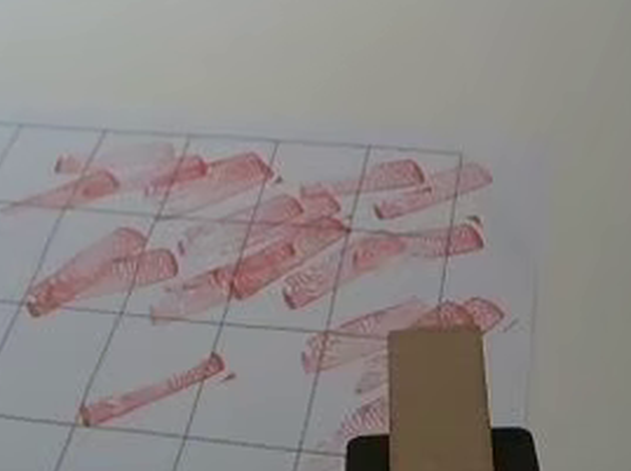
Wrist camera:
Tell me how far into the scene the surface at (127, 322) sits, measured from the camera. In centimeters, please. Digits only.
29.5
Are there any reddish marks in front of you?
Yes, there are many
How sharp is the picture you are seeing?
Soft and slightly blurry
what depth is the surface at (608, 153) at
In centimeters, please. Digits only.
31.6
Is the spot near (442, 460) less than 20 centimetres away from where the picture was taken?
Yes
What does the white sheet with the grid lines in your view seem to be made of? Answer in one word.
Paper
